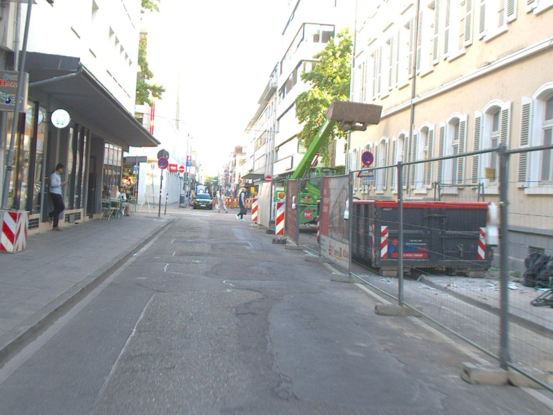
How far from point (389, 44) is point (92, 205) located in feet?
46.5

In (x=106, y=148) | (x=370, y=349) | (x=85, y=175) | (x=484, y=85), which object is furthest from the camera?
(x=106, y=148)

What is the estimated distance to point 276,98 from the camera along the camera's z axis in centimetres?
7887

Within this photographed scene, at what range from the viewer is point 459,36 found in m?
21.6

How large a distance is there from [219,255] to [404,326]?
832cm

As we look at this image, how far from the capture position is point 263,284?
11.8 m

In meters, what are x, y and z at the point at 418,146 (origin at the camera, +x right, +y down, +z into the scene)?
(4.96, -2.04, 24.53)

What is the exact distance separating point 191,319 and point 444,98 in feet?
52.2

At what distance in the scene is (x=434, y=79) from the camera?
76.2ft

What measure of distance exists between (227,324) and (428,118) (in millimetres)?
17019

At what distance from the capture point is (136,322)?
8080 millimetres

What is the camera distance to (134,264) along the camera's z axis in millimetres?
14399

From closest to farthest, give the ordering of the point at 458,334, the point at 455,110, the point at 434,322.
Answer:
the point at 458,334 → the point at 434,322 → the point at 455,110

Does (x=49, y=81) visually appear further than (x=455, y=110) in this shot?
No

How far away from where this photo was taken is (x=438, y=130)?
888 inches

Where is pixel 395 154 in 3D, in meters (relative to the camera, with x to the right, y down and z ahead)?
(4.65, -1.97, 27.39)

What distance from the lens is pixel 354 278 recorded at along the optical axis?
13.2 meters

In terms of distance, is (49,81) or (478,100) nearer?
(49,81)

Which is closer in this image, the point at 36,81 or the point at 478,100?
the point at 36,81

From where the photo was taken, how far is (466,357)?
7.20 meters

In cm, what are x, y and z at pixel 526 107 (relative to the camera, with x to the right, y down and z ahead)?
(577, -221, 1635)

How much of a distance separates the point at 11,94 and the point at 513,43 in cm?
1185

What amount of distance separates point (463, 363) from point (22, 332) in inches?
171
